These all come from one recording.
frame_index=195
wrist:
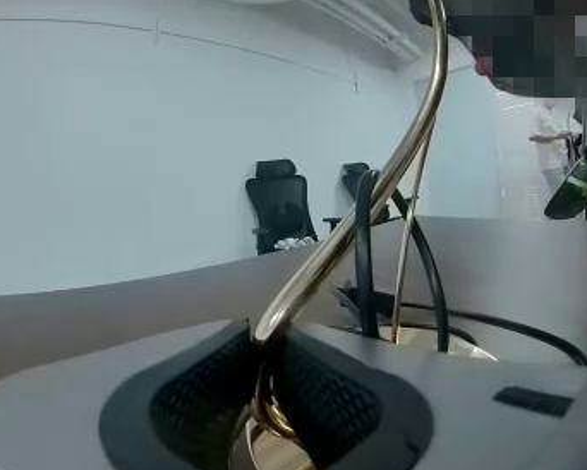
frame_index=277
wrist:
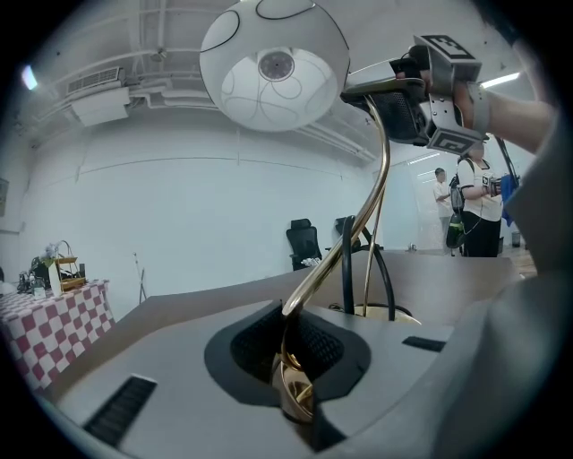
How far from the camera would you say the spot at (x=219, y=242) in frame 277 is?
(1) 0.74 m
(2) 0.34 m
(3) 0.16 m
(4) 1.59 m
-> (4)
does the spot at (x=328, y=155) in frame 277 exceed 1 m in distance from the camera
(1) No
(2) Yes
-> (2)
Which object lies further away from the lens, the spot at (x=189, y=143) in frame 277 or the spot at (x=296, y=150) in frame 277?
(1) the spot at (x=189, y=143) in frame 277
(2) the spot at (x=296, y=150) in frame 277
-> (2)
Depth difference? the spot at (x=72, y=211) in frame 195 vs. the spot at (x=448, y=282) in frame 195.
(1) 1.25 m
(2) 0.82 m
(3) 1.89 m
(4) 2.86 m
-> (2)
